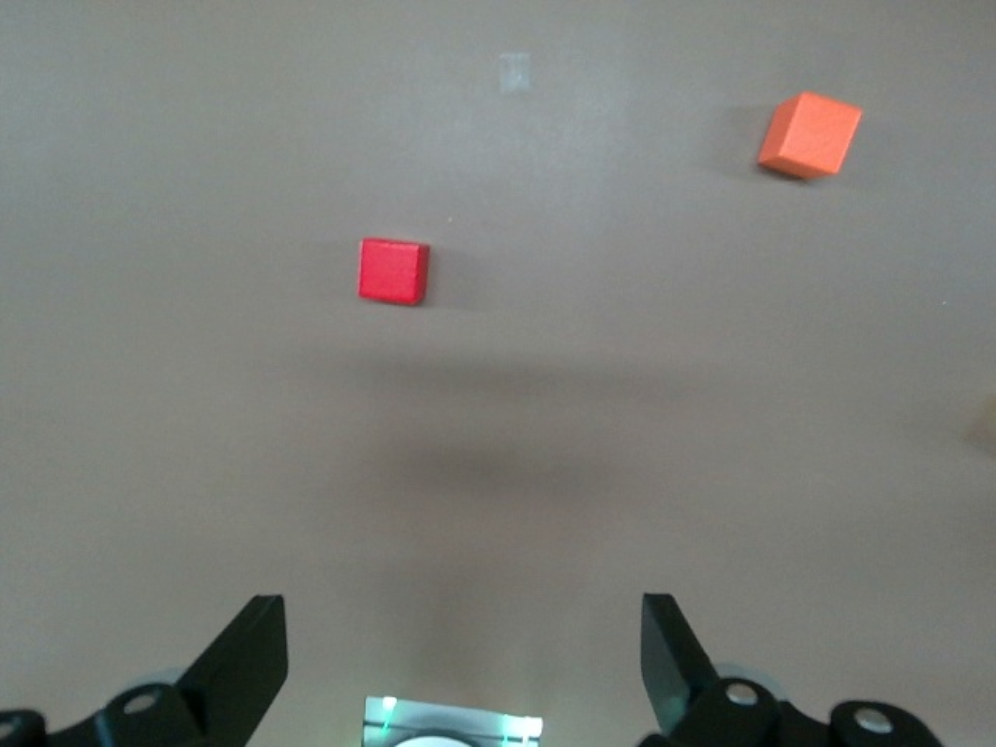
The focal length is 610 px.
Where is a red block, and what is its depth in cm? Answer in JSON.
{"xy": [392, 265], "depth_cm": 49.8}
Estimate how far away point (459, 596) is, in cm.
62.7
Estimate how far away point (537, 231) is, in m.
0.531
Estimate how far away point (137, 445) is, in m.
0.598
